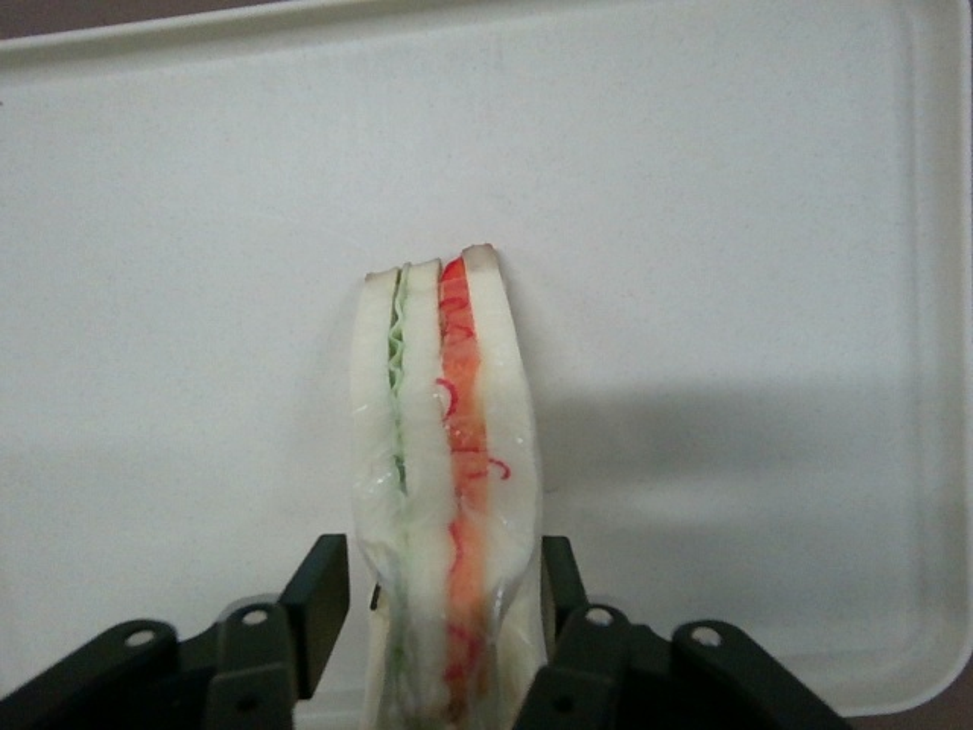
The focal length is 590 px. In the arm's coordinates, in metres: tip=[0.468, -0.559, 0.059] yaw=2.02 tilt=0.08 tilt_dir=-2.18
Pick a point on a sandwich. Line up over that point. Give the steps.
Sandwich: pixel (444, 487)
Going straight down, the gripper lands at: (446, 561)
Gap right in the picture ~ 0.002 m
Gap up in the picture ~ 0.025 m
Picture right, in the arm's axes = (cos(yaw), sin(yaw)) = (cos(2.02), sin(2.02)) = (-0.434, 0.901)
Picture up, in the arm's axes = (-sin(yaw), cos(yaw)) = (-0.901, -0.434)
Move = gap right * picture right + gap up * picture up = 0.002 * (-0.434, 0.901) + 0.025 * (-0.901, -0.434) = (-0.023, -0.009) m
Target = tip + move = (0.468, -0.559) + (-0.023, -0.009) = (0.445, -0.568) m
Distance to move = sqrt((-0.023)**2 + (-0.009)**2) = 0.025 m
Lined up before moving (within 0.02 m)? 0.025 >= 0.02, so no
